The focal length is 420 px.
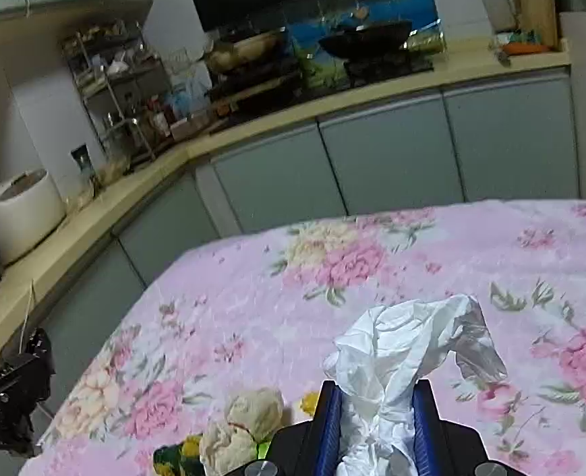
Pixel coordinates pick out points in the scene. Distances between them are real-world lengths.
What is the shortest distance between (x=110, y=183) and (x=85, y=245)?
58.9 cm

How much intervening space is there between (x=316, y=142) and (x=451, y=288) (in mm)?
893

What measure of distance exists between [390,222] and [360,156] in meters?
0.713

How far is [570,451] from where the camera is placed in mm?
185

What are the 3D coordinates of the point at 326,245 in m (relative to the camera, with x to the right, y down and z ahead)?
(0.042, 0.010, 0.523)

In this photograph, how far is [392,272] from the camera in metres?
0.427

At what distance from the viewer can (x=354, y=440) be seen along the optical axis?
0.093m

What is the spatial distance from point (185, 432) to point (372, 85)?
1040 millimetres

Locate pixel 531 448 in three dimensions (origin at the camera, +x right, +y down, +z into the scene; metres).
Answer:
(0.146, 0.130, 0.203)

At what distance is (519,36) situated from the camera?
3.945 feet

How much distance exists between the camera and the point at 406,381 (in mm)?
104

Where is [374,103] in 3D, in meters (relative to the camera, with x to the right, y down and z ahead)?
(0.216, -0.385, 1.119)

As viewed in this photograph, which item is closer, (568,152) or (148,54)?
(568,152)

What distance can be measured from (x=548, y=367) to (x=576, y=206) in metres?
0.263

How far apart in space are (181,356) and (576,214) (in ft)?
1.582

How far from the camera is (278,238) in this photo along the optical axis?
590mm

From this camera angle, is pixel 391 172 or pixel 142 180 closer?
pixel 142 180

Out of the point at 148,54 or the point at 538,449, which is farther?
the point at 148,54

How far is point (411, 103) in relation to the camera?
108.1 cm

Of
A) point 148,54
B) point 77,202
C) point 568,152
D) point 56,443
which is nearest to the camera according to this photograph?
point 56,443

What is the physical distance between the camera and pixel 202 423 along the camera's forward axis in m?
0.346

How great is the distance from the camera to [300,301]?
450 mm

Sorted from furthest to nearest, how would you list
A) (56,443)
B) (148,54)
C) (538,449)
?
(148,54)
(56,443)
(538,449)
